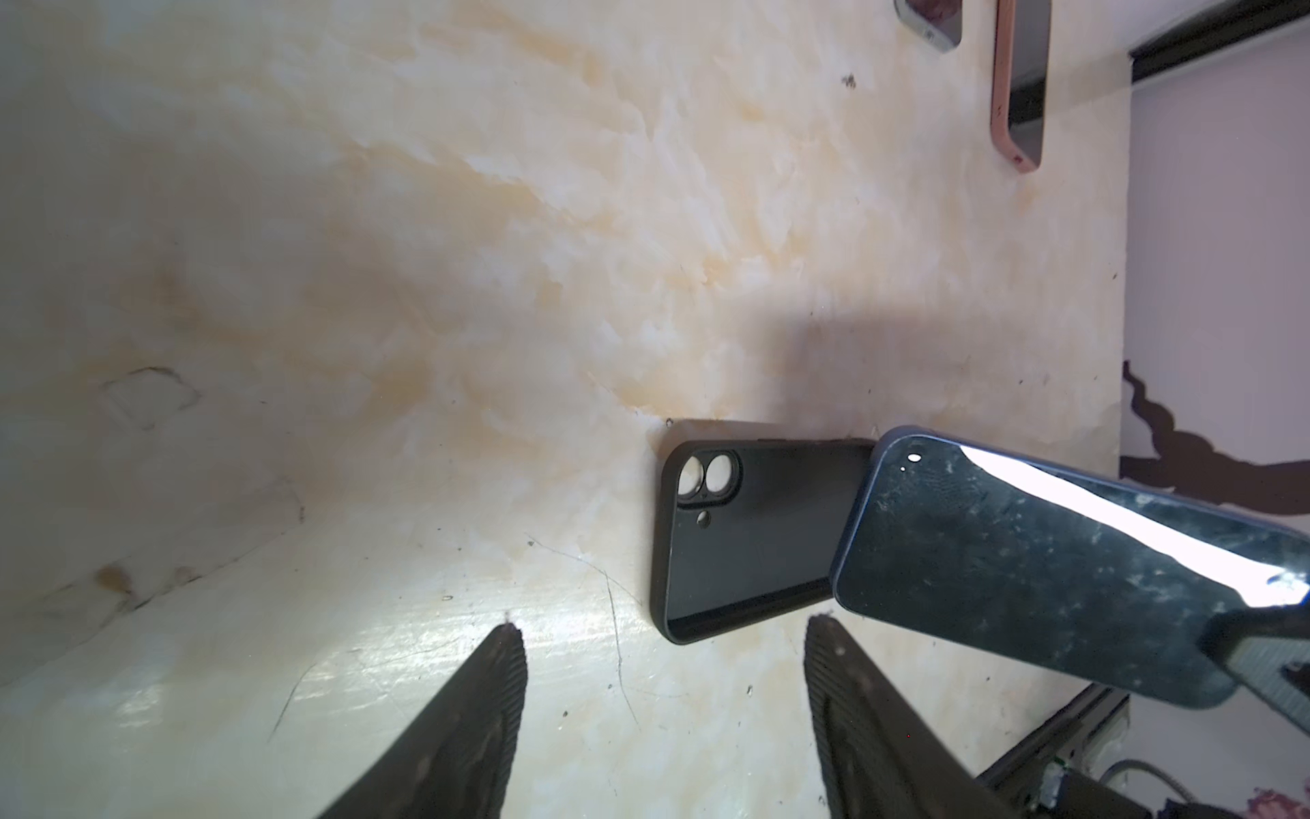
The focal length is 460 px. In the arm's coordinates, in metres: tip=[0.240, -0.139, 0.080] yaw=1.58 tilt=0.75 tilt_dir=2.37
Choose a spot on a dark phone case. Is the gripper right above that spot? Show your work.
Dark phone case: at (744, 570)
Where the gripper would land: (540, 560)
Error right in the image ~ 0.093 m
Error up in the image ~ -0.020 m
Image right, in the arm's axes = (cos(yaw), sin(yaw)) = (cos(1.58), sin(1.58)) = (-0.009, 1.000)
Image up, in the arm's axes = (-sin(yaw), cos(yaw)) = (-1.000, -0.009)
Move = error right * image right + error up * image up = 0.093 * (-0.009, 1.000) + (-0.020) * (-1.000, -0.009) = (0.019, 0.093) m
New position = tip + move = (0.240, -0.139) + (0.019, 0.093) = (0.259, -0.046) m
Distance to move = sqrt(0.019**2 + 0.093**2) = 0.095 m
Lined up (within 0.02 m)? 0.095 >= 0.02, so no
